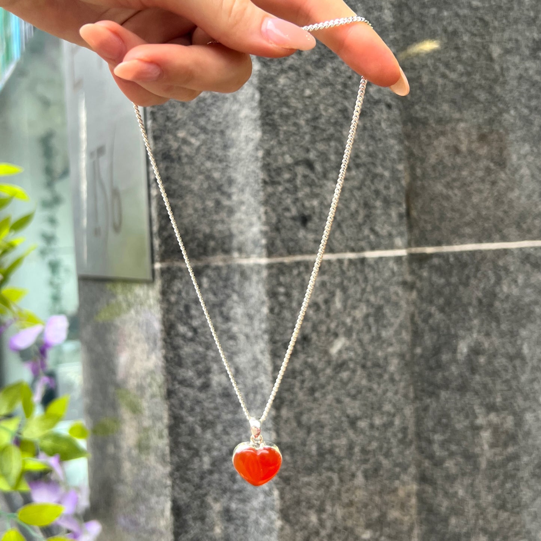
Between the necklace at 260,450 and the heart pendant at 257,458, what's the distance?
3mm

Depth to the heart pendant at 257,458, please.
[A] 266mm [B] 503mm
A

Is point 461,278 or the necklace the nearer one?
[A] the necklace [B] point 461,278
A

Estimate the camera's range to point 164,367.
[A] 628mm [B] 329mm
B

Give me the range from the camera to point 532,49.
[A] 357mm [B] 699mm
A

